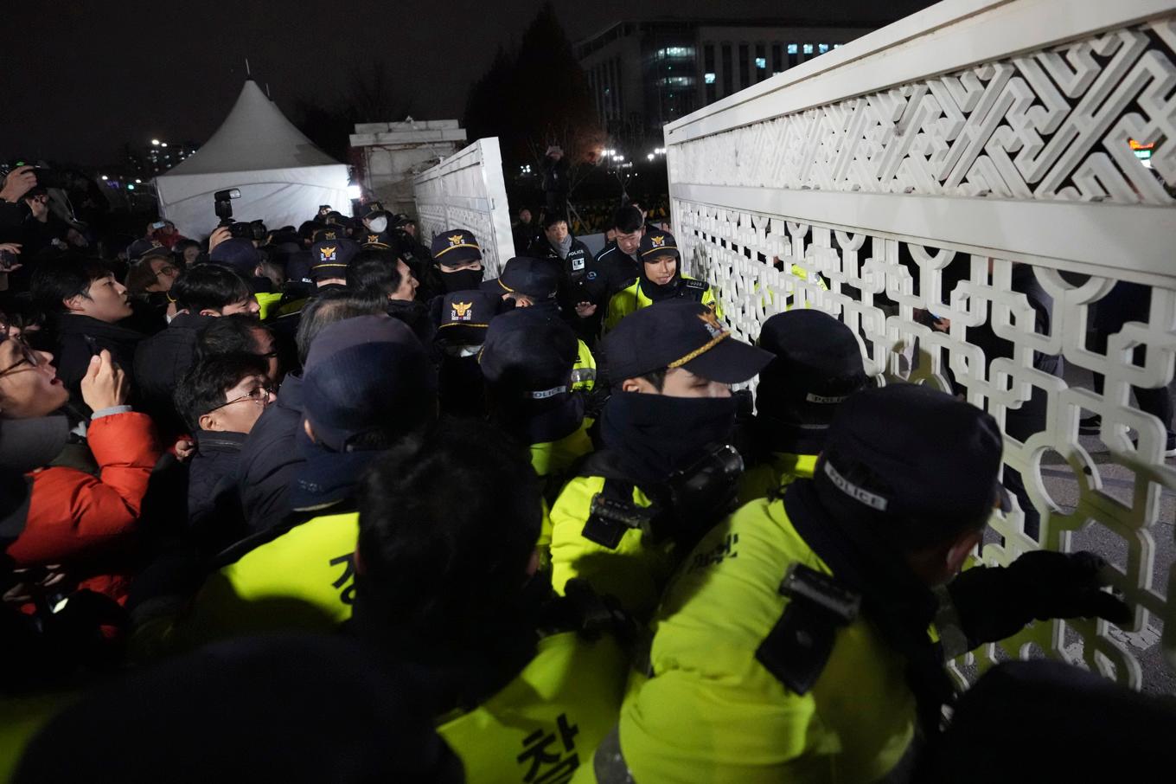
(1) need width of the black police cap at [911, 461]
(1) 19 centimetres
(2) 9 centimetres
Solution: 1
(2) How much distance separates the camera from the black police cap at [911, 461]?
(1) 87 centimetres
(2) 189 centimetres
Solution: 1
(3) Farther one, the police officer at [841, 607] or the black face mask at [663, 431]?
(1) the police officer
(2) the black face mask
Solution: 2
